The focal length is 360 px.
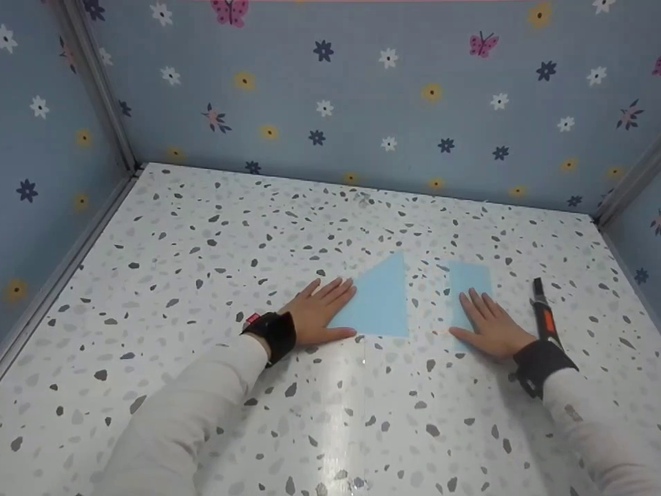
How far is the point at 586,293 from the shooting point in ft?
2.354

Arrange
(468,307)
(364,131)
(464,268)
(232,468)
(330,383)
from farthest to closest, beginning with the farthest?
(364,131) > (464,268) > (468,307) > (330,383) > (232,468)

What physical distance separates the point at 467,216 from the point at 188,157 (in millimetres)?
674

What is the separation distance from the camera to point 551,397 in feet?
1.500

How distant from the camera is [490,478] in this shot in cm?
48.0

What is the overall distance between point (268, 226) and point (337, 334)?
295mm

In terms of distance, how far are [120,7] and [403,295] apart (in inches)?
28.51

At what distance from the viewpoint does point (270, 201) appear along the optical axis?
2.728ft

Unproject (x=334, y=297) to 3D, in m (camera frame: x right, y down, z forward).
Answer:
(0.008, 0.088, 0.652)

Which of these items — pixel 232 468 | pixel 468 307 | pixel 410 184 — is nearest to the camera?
pixel 232 468

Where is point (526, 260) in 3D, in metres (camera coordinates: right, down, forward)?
(0.434, 0.028, 0.767)

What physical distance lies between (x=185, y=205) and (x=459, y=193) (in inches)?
25.33

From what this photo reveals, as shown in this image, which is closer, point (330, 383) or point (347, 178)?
point (330, 383)

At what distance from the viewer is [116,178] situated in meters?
0.888

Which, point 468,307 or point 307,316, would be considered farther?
point 468,307

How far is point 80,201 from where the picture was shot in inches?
30.79

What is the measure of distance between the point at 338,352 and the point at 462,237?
39.9 cm

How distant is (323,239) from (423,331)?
27.8cm

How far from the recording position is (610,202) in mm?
887

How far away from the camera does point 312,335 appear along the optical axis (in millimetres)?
586

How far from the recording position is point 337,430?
1.693 feet

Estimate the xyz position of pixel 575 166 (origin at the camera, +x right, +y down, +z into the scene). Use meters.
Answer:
(0.595, -0.199, 0.833)

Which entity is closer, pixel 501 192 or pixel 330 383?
pixel 330 383
